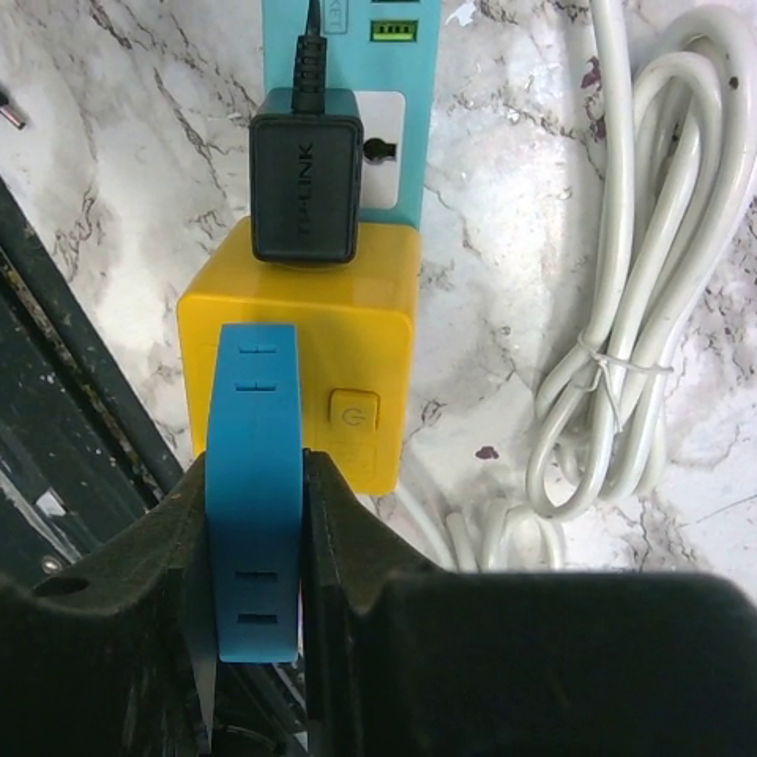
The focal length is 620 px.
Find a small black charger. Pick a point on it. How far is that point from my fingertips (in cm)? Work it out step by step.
Where the fingertips would meet: pixel (272, 464), depth: about 14.9 cm
Small black charger: pixel (308, 125), depth: about 13.6 cm
Forward = object depth - fingertip depth = 13.6 - 14.9 = -1.3 cm
Right of the fingertips: about 0.8 cm
Down from the fingertips: about -7.6 cm
Straight-line distance = sqrt(forward^2 + right^2 + down^2) = sqrt((-1.3)^2 + 0.8^2 + (-7.6)^2) = 7.8 cm
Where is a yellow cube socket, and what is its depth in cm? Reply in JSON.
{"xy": [349, 311], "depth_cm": 14.4}
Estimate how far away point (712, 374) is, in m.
0.240
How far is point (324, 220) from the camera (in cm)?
14.7
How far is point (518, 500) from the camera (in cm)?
28.3
